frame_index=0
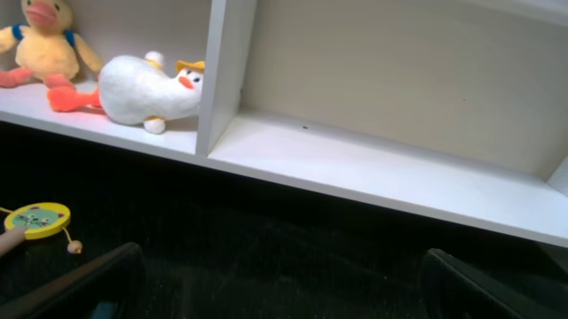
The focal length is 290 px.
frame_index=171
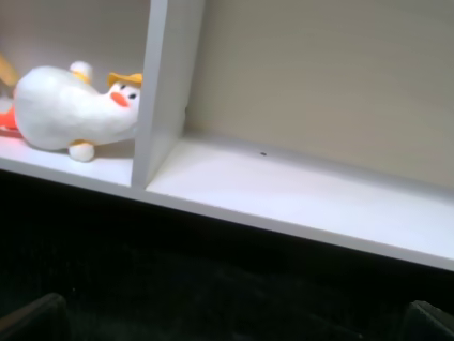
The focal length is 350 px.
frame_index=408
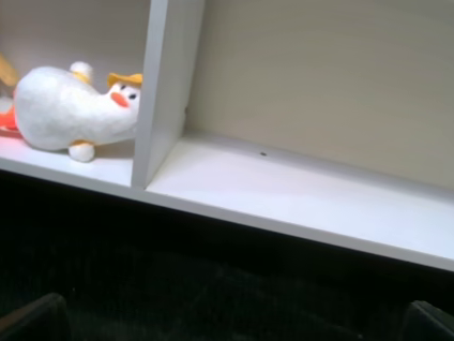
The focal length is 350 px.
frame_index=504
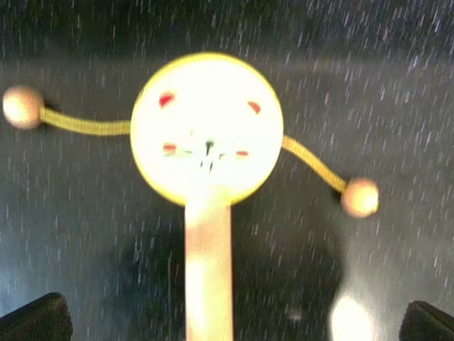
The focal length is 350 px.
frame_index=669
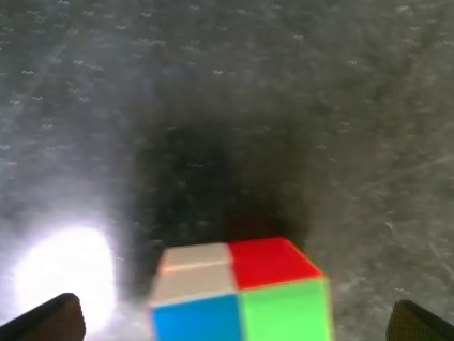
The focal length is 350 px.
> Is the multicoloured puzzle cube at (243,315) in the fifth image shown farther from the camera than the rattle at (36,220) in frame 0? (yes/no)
no
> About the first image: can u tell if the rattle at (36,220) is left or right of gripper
left
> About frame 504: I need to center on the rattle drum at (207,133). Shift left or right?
left
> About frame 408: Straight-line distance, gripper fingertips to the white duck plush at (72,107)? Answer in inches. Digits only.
10.9
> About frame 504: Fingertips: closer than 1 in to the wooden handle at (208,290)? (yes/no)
yes
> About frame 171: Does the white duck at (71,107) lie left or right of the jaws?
left
